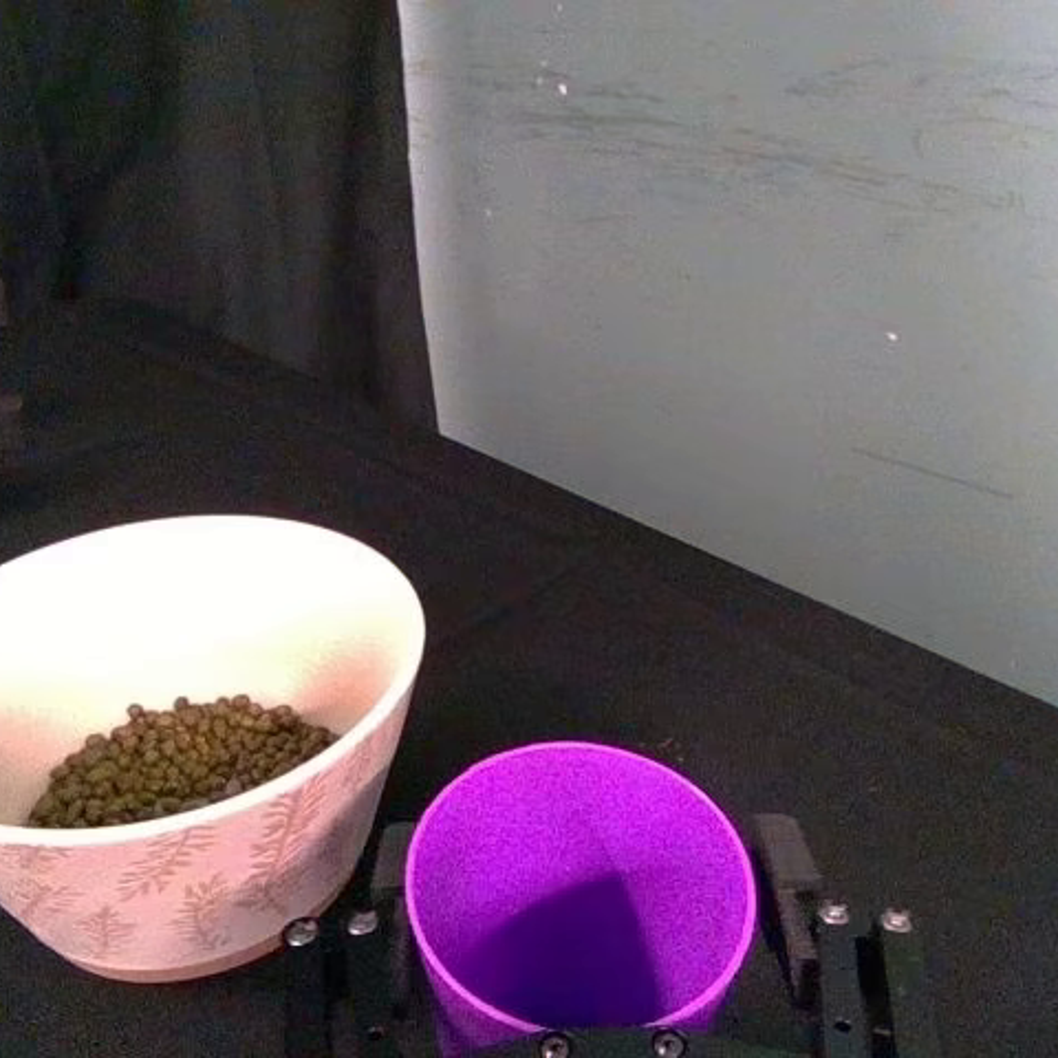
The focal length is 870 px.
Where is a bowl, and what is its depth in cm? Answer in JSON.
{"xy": [278, 611], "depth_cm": 28.4}
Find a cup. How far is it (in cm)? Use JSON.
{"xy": [583, 887], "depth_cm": 16.6}
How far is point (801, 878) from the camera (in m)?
0.143
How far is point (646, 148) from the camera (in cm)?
70.4
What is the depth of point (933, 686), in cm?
33.9
